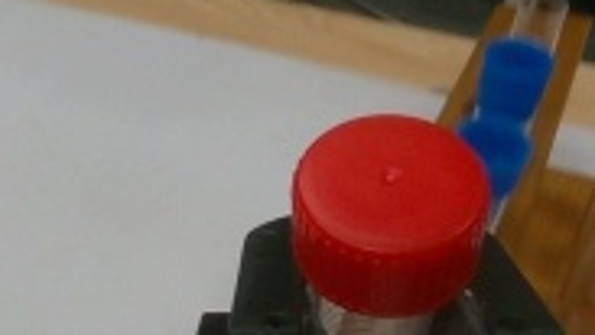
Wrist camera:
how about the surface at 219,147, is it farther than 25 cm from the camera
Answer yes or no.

yes

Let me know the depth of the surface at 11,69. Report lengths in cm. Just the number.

41.4

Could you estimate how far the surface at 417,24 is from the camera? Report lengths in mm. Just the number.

1732

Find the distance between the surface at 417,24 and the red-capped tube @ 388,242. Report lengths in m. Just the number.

1.717

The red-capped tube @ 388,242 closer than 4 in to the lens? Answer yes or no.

yes

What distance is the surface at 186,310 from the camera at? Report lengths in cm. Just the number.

27.1

